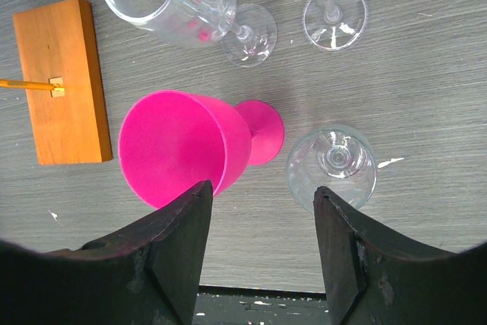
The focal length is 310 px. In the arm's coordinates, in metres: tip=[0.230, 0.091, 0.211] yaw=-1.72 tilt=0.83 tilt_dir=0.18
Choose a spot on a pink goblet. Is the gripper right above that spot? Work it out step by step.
Pink goblet: pixel (177, 143)
Where the gripper would land: (300, 166)
Offset right in the image ≈ -0.105 m
Offset up in the image ≈ 0.015 m
Image right, in the arm's axes = (cos(yaw), sin(yaw)) = (cos(-1.72), sin(-1.72)) = (-0.149, -0.989)
Image up, in the arm's axes = (-sin(yaw), cos(yaw)) = (0.989, -0.149)
Move = offset right × image right + offset up × image up = -0.105 × (-0.149, -0.989) + 0.015 × (0.989, -0.149) = (0.030, 0.102) m
Goal = tip + move = (0.230, 0.091) + (0.030, 0.102) = (0.260, 0.193) m
Distance to move = √(0.030² + 0.102²) = 0.106 m
Lined up (within 0.02 m)? 0.106 ≥ 0.02, so no
